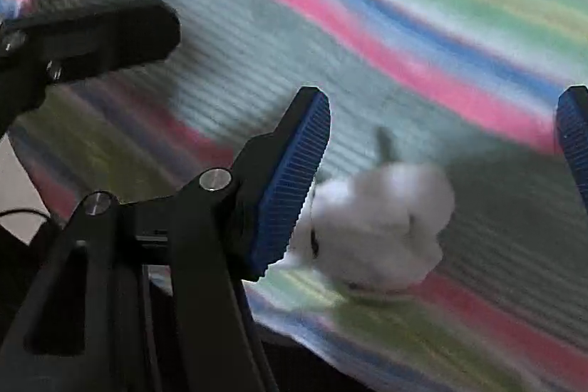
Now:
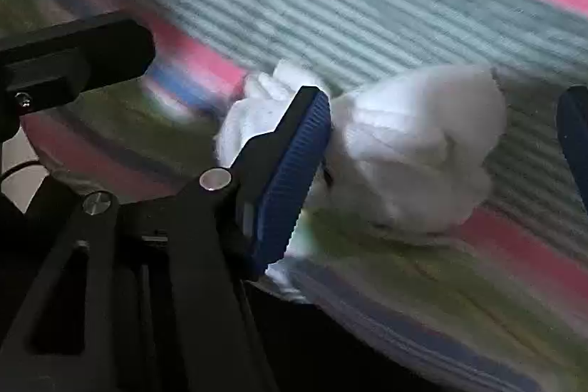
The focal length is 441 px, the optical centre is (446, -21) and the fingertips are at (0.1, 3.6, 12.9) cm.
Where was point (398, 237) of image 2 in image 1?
[368, 295]
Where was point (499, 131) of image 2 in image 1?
[449, 213]
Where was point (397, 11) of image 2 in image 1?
[365, 121]
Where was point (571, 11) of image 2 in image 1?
[499, 134]
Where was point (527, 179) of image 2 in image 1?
[467, 251]
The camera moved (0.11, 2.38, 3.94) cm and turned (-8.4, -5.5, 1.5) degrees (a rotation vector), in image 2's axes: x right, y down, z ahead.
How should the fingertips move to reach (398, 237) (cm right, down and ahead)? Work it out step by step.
Match in image 1: (368, 295)
Lens distortion: too large to triangulate
Estimated depth: about 11.0 cm
Right of the camera: about -1.4 cm
Down from the camera: about 7.4 cm
From the fingertips = (right, down, depth) - fingertips = (-1.4, 7.4, 11.0) - (0.1, 3.6, 12.9) = (-1.5, 3.8, -1.9) cm
Between the fingers? no
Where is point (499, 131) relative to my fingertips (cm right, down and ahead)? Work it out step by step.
Match in image 1: (449, 213)
Lens distortion: too large to triangulate
Estimated depth: about 11.2 cm
Right of the camera = (x - centre x) * depth / focal length = (499 - 446) * 11.2 / 441 = 1.3 cm
Down from the camera = (y - centre y) * depth / focal length = (131 - (-21)) * 11.2 / 441 = 3.9 cm
From the fingertips = (right, down, depth) - fingertips = (1.3, 3.9, 11.2) - (0.1, 3.6, 12.9) = (1.2, 0.3, -1.7) cm
Between the fingers? yes
